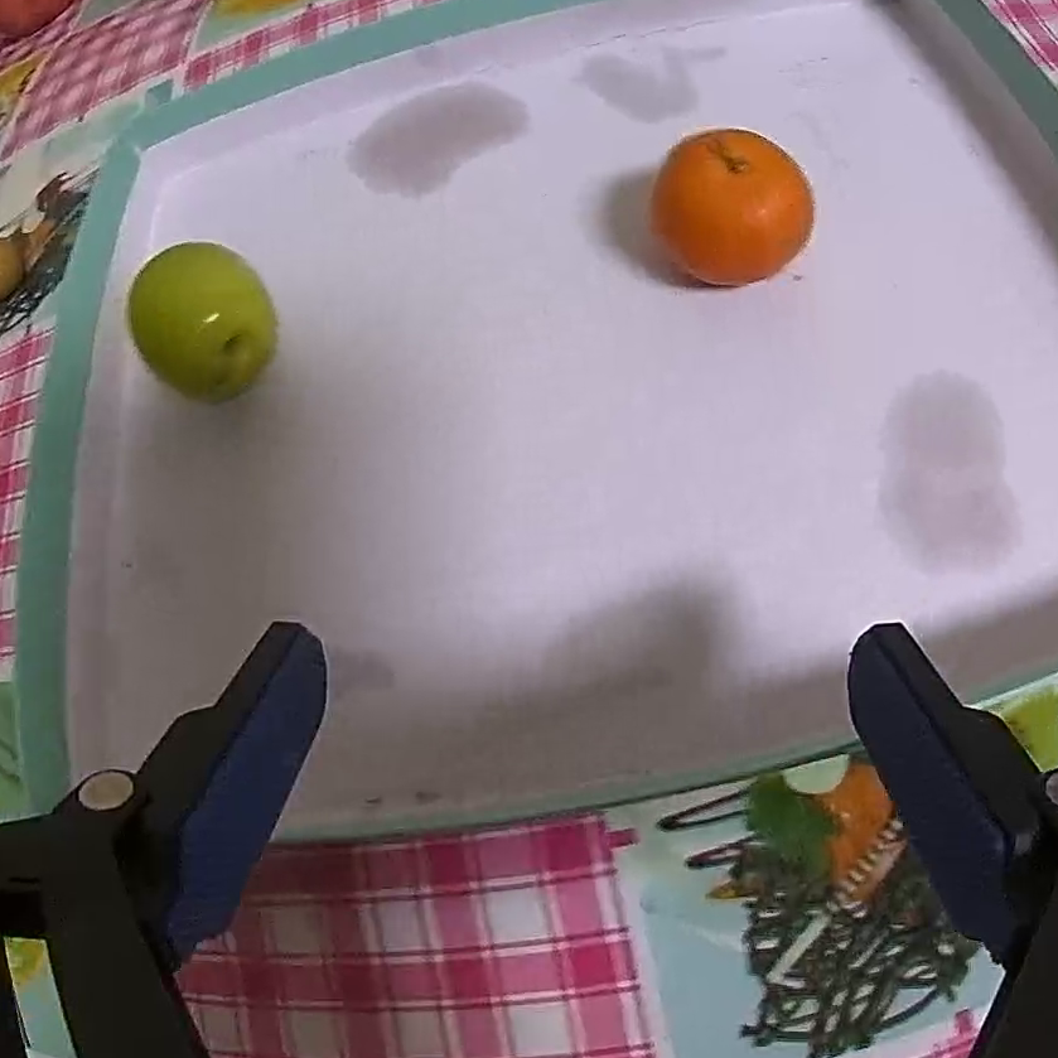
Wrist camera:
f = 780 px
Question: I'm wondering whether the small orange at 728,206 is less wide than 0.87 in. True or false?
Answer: False

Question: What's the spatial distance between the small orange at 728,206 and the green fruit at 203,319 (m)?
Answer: 0.129

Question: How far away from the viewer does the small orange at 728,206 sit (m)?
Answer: 0.167

